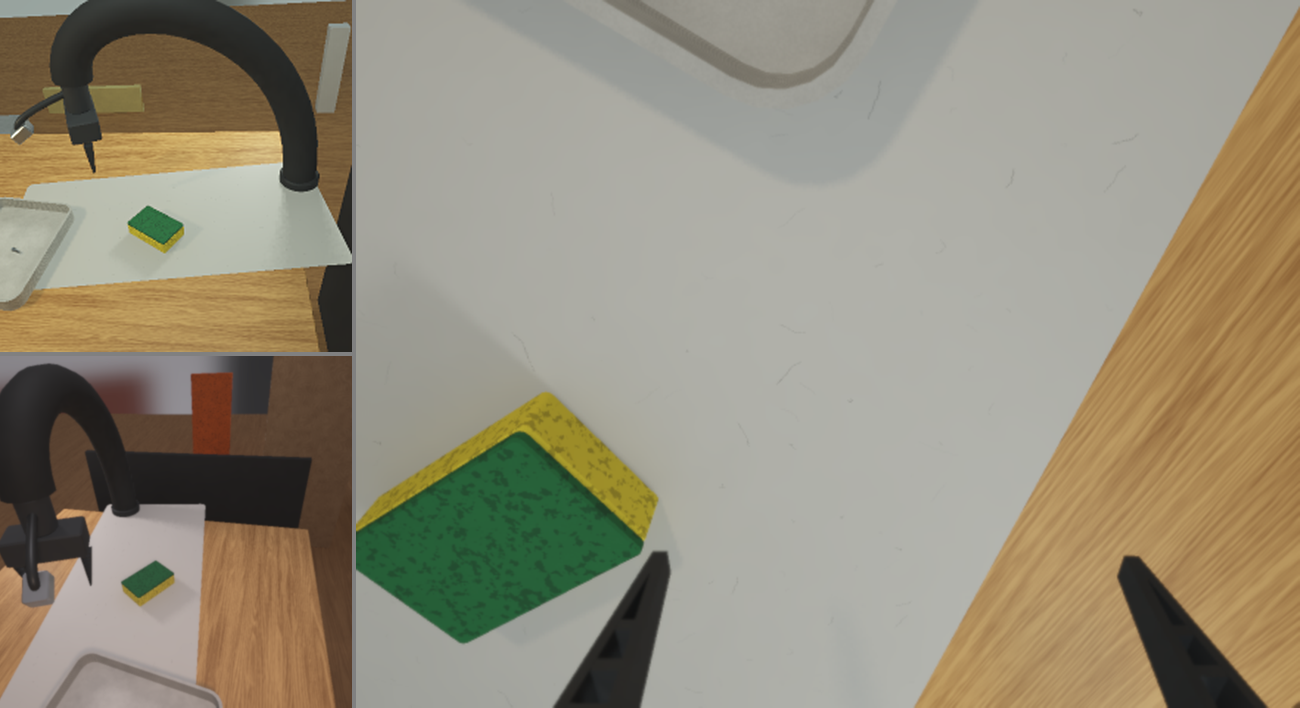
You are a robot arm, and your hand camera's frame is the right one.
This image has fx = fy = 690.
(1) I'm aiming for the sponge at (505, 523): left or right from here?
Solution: left
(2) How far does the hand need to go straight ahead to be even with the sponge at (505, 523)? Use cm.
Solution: ~8.8 cm
